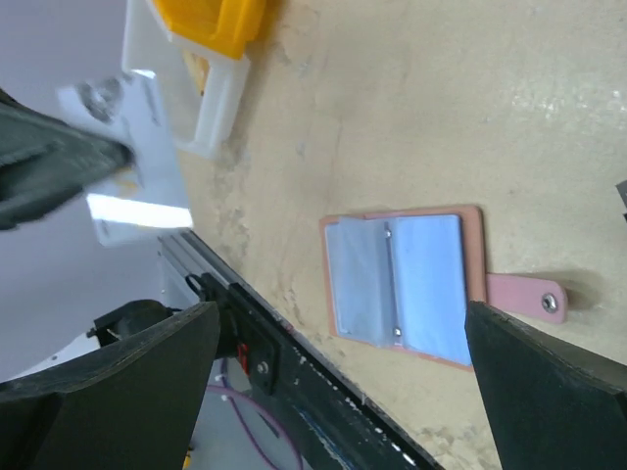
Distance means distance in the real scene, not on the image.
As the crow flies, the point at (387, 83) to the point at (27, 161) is 22.1 centimetres.
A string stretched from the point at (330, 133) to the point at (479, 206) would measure 15.1 centimetres.
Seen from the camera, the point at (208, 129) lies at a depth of 45.9 centimetres.
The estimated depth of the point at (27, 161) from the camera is 23.1 centimetres.
